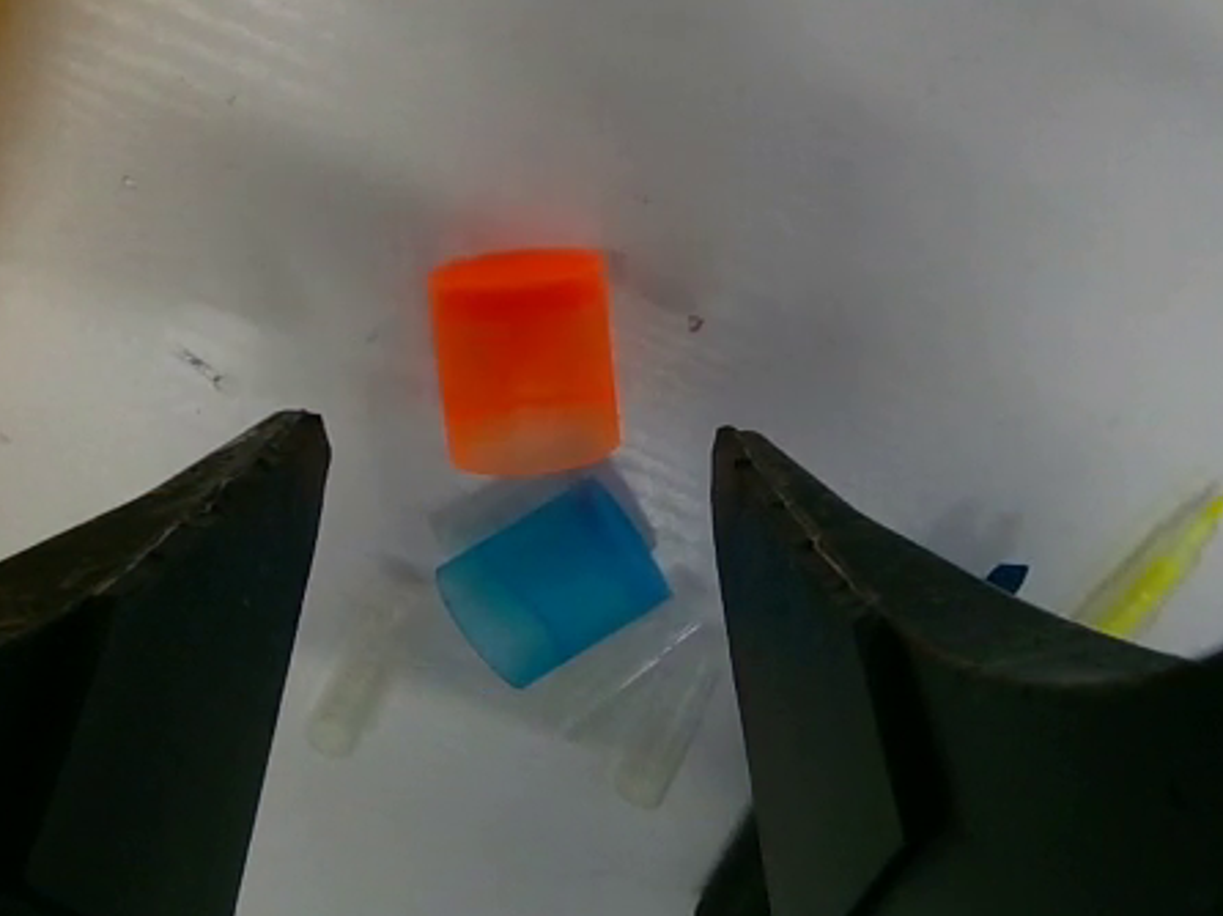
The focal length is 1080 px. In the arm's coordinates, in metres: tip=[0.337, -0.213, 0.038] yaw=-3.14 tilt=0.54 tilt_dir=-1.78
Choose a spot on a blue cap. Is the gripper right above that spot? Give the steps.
Blue cap: at (558, 577)
Where the gripper would land: (502, 404)
Gap right in the picture ≈ 0.009 m
Gap up in the picture ≈ -0.033 m
Picture right, in the arm's axes = (cos(yaw), sin(yaw)) = (cos(-3.14), sin(-3.14)) = (-1.000, -0.002)
Picture up, in the arm's axes = (-sin(yaw), cos(yaw)) = (0.002, -1.000)
Move = gap right × picture right + gap up × picture up = 0.009 × (-1.000, -0.002) + (-0.033) × (0.002, -1.000) = (-0.009, 0.033) m
New position = tip + move = (0.337, -0.213) + (-0.009, 0.033) = (0.328, -0.180) m
Distance to move = √((-0.009)² + 0.033²) = 0.034 m
Lined up (within 0.02 m)? 0.034 ≥ 0.02, so no
